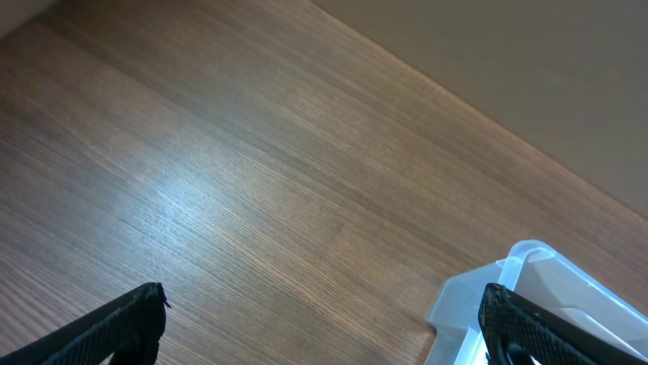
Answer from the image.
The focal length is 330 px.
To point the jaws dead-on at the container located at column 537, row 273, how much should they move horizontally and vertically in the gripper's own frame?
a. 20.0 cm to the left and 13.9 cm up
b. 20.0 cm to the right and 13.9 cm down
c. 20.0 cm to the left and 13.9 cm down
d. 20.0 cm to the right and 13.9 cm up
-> b
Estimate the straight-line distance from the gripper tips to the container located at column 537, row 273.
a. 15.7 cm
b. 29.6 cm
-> b
